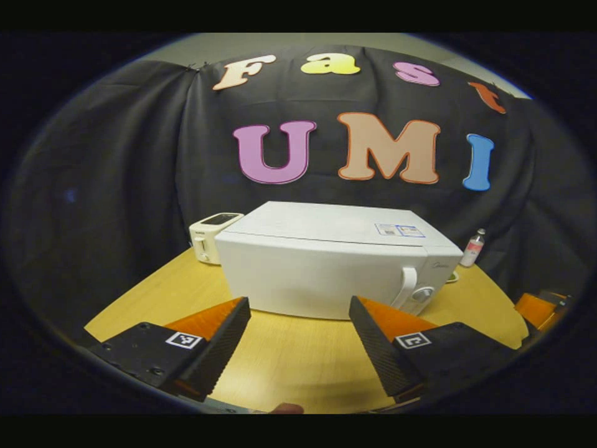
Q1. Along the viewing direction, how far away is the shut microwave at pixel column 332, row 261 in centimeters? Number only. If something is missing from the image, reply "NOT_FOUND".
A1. 27.9

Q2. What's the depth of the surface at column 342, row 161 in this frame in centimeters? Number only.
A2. 62.1

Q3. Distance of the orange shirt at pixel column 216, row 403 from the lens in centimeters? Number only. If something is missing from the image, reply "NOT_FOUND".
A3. NOT_FOUND

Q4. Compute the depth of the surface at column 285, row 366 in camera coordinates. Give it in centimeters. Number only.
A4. 25.9

